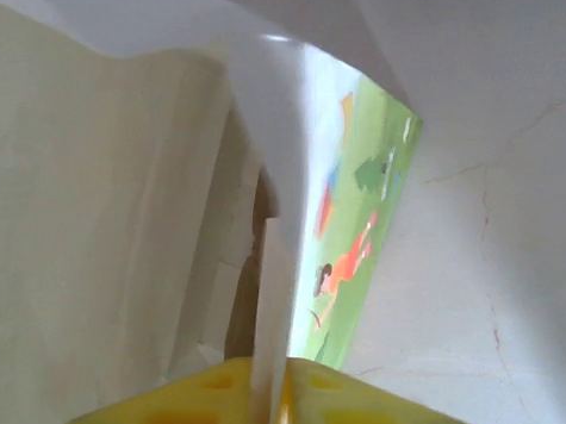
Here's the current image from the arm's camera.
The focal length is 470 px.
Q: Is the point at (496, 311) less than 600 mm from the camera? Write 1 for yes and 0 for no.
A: 1
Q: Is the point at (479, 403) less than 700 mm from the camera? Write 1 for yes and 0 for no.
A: 1
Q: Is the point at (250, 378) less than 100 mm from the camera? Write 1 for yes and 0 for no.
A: 1
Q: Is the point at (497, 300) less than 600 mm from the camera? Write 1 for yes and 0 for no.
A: 1
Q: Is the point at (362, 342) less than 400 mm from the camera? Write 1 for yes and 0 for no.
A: 1
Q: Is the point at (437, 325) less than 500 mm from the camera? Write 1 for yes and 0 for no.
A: 1
